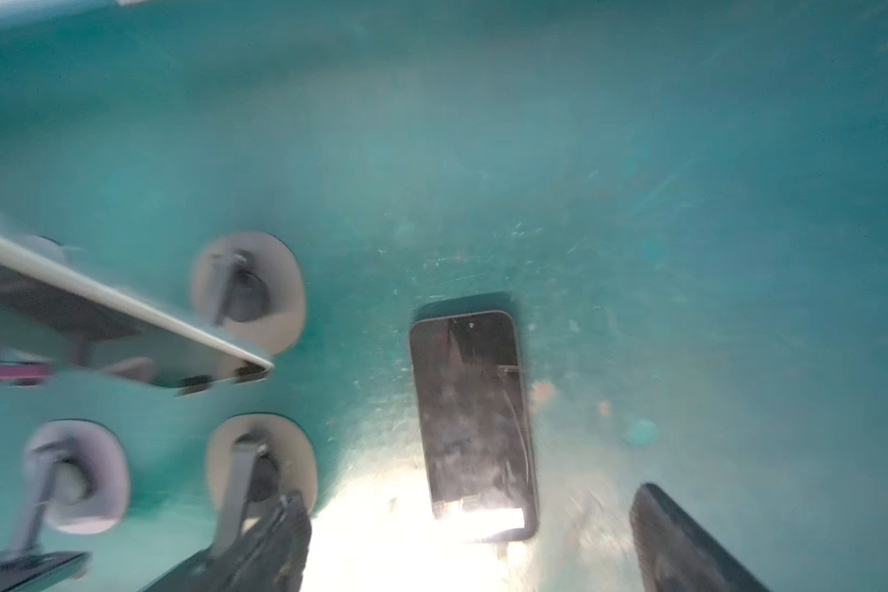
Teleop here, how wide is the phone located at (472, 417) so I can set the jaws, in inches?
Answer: ~2.9 inches
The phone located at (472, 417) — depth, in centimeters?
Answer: ~24.3 centimeters
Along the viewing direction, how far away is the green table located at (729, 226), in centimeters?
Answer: ~22.6 centimeters
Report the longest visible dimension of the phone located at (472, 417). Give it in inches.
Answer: ~6.2 inches
